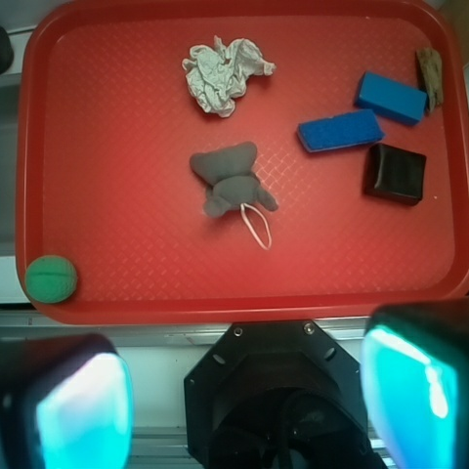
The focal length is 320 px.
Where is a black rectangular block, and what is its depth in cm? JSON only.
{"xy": [394, 172], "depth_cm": 26.3}
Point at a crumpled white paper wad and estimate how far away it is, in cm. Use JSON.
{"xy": [223, 74], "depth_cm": 27.5}
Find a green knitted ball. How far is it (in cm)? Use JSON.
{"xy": [51, 277], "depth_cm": 24.9}
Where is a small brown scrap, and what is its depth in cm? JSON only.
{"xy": [428, 72], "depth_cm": 27.8}
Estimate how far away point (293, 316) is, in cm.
26.1
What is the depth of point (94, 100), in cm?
28.1
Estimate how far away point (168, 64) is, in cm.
28.4
